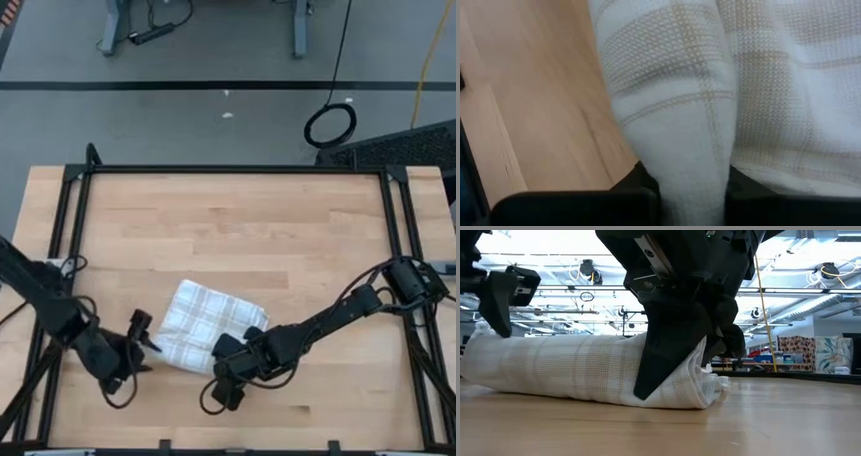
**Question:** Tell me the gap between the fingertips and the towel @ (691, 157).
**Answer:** 1.7 inches.

